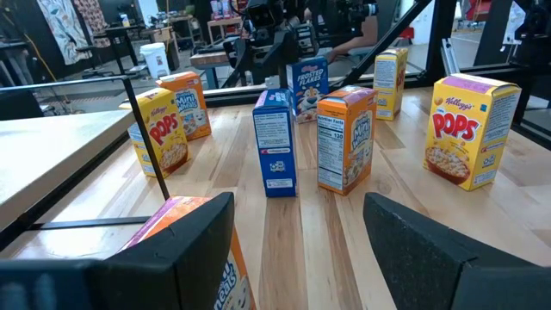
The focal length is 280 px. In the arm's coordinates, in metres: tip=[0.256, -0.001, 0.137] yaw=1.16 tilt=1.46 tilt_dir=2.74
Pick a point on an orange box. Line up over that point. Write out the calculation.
Orange box: pixel (174, 211)
Where the gripper would land: below the picture
Error right in the picture ≈ -0.075 m
Error up in the picture ≈ 0.045 m
Picture right, in the arm's axes = (cos(yaw), sin(yaw)) = (cos(1.16), sin(1.16)) = (0.399, 0.917)
Picture up, in the arm's axes = (-sin(yaw), cos(yaw)) = (-0.917, 0.399)
Move = error right × picture right + error up × picture up = -0.075 × (0.399, 0.917) + 0.045 × (-0.917, 0.399) = (-0.071, -0.051) m
New position = tip + move = (0.256, -0.001) + (-0.071, -0.051) = (0.185, -0.052) m
Length of the move = √((-0.071)² + (-0.051)²) = 0.087 m
Lined up to begin with (within 0.02 m)? 0.087 ≥ 0.02, so no
